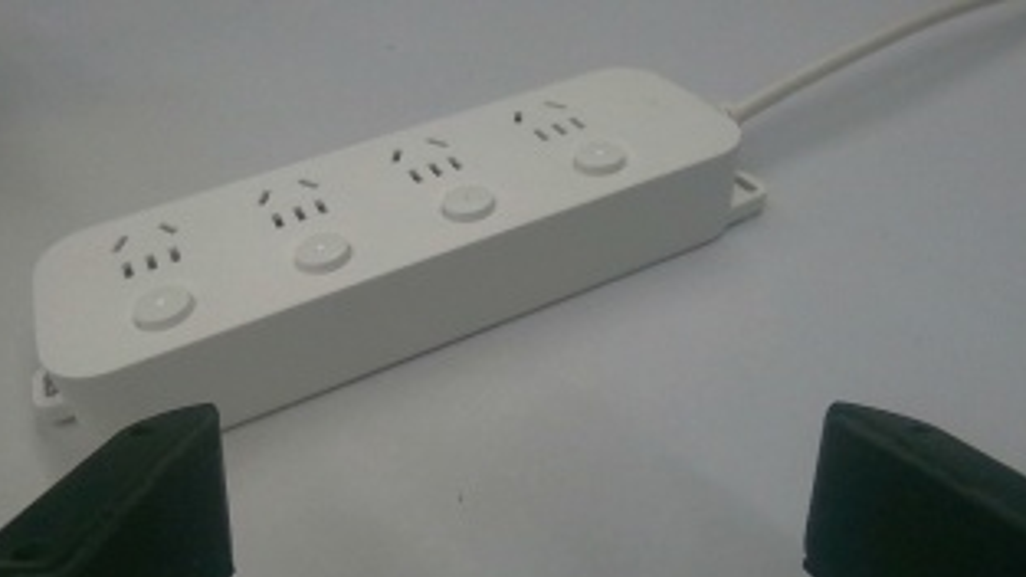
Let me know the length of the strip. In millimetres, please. 194 millimeters
